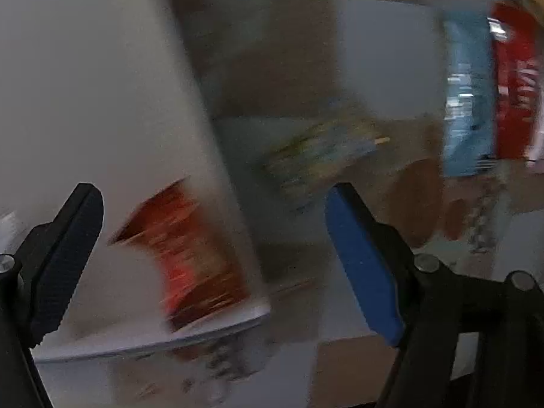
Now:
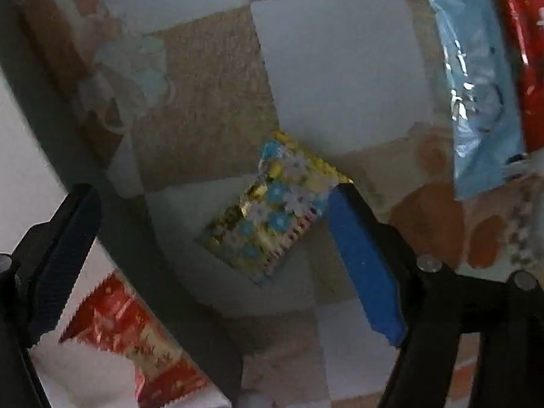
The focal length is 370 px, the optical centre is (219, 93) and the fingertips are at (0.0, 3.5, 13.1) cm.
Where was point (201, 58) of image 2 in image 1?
[292, 24]
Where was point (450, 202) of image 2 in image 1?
[436, 177]
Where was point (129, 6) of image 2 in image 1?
out of view
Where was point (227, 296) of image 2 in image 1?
[266, 221]
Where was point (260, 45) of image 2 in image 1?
[338, 27]
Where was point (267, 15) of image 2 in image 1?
[346, 9]
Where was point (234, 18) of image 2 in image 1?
[323, 3]
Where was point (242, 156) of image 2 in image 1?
[308, 103]
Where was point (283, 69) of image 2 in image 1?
[350, 49]
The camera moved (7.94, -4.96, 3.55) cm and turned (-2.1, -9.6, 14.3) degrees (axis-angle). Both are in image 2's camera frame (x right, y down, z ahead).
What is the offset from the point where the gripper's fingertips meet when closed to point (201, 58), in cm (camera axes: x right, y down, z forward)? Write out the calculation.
Same point in image 1: (292, 24)
Lens distortion: small
With the camera's turn undone = (292, 24) rotated by (2.1, 9.6, -14.3) degrees = (337, -18)
Parallax in x = 337 - 201 = 136 px
Pixels from centre = 337 - 219 = 118 px
Depth = (focal length * move right - pixels from centre * move ahead) / parallax = (370 * 7.94 - 118 * 3.55) / 136 = (2937.8 - 418.9) / 136 = 2518.9 / 136 = 18.5 cm
Right of the camera = (x - centre x) * depth / focal length = (201 - 219) * 18.5 / 370 = -0.9 cm
Down from the camera = (y - centre y) * depth / focal length = (58 - 93) * 18.5 / 370 = -1.8 cm
From the fingertips = (right, down, depth) - fingertips = (-0.9, -1.8, 18.5) - (0.0, 3.5, 13.1) = (-0.9, -5.3, 5.4) cm
Between the fingers? no
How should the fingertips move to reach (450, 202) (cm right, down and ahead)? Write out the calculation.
Same point in image 1: (436, 177)
Lens distortion: too large to triangulate
Depth: about 16.2 cm
Right of the camera: about 12.3 cm
Down from the camera: about 5.8 cm
From the fingertips = (right, down, depth) - fingertips = (12.3, 5.8, 16.2) - (0.0, 3.5, 13.1) = (12.3, 2.3, 3.1) cm
Between the fingers? no
